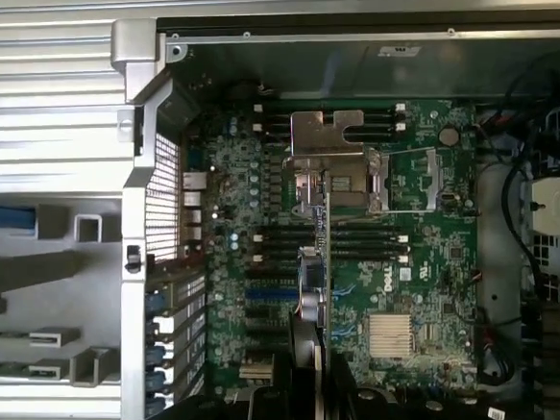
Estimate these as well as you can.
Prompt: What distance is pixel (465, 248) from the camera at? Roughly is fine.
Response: about 40 cm

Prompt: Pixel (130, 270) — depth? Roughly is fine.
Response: about 26 cm

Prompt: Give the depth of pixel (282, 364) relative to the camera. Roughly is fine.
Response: about 12 cm

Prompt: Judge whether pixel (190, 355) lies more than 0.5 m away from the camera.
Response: no

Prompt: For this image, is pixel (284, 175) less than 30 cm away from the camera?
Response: no

